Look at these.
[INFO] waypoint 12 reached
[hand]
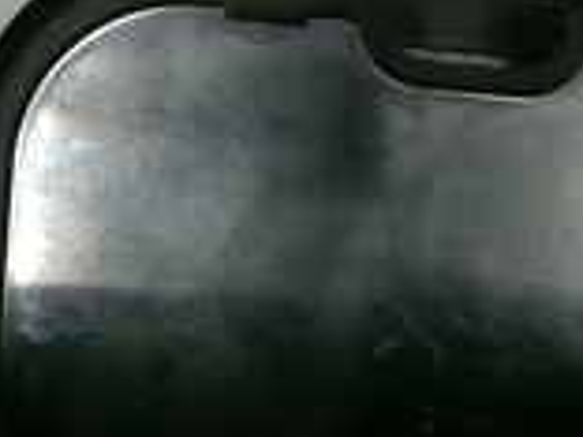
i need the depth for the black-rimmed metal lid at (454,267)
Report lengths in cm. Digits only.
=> 7.1
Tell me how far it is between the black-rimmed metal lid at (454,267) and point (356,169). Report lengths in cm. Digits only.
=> 1.2
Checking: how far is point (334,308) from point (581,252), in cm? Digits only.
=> 2.2
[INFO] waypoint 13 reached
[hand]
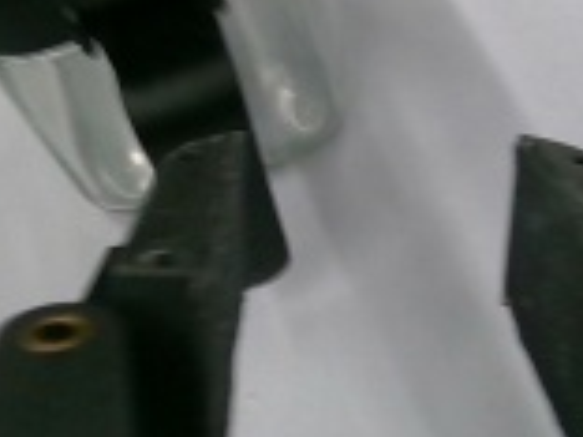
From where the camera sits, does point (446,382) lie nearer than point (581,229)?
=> No.
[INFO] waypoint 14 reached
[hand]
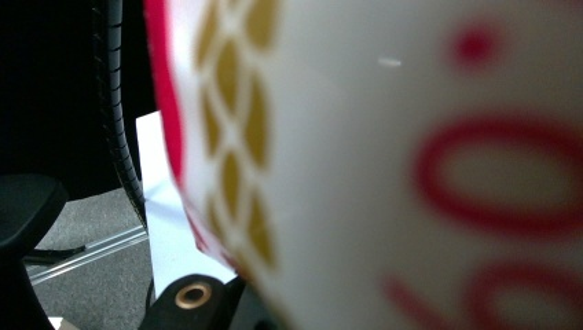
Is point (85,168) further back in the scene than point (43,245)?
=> No.
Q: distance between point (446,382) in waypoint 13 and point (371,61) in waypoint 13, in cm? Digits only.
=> 8.6
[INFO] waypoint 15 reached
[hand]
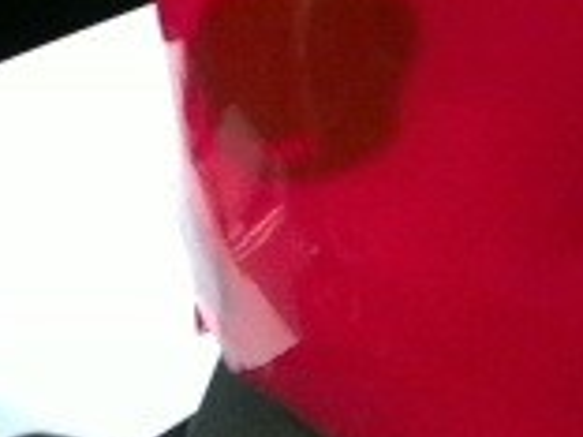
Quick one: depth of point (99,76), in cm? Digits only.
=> 36.0
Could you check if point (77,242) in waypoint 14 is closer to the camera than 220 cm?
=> Yes.
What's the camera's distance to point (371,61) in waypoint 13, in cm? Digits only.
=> 21.4
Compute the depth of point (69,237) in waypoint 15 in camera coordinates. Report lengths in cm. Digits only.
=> 27.8
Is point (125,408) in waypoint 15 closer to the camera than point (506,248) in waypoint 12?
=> No.
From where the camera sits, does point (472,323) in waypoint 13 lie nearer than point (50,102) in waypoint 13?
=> No.
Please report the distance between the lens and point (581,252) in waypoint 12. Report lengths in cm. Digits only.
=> 7.0
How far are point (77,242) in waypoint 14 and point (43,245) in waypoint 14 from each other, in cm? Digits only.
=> 15.7
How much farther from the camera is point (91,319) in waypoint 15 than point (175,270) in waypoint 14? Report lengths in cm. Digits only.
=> 5.4
